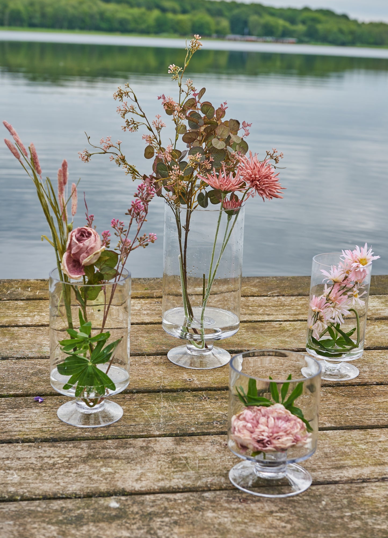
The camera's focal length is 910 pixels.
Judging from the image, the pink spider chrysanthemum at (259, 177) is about 9 centimeters long.
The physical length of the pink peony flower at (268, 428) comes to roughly 10 centimeters.
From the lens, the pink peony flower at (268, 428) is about 116 centimeters away.
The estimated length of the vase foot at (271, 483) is 11 centimeters.
